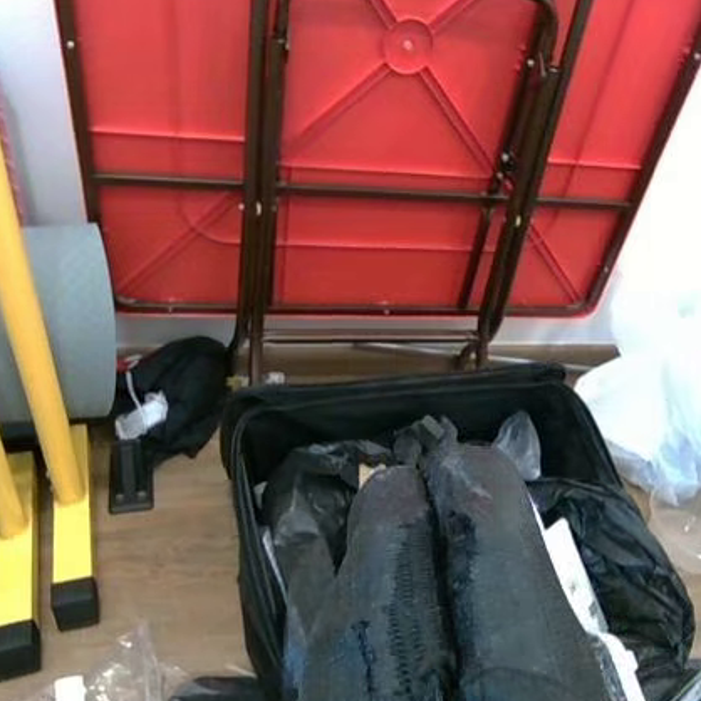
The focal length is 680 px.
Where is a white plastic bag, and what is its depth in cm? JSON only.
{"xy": [651, 398], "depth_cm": 120.5}
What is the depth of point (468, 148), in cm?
100.7
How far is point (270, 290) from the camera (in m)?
1.065
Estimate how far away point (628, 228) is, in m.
1.152
